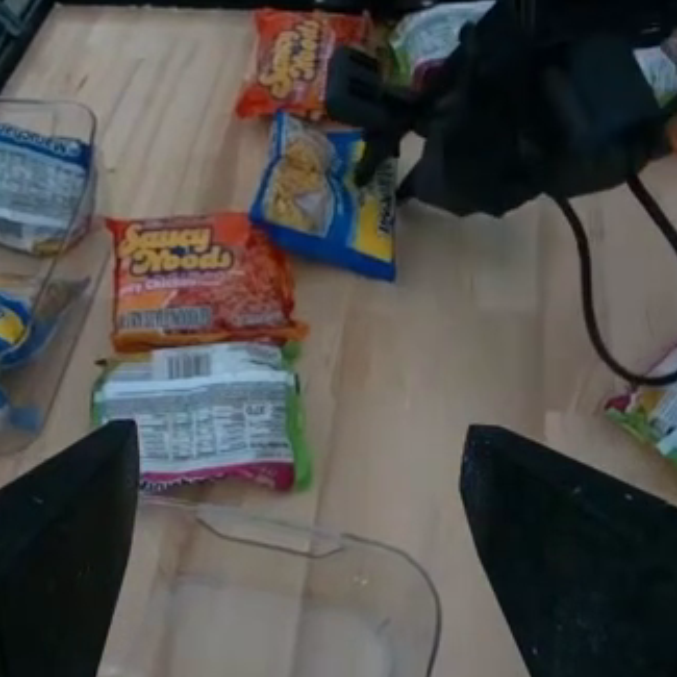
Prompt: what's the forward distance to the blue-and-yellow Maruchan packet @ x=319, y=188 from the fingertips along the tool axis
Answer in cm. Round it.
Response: Approx. 44 centimetres.

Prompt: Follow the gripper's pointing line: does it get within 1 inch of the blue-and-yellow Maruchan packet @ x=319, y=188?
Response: no

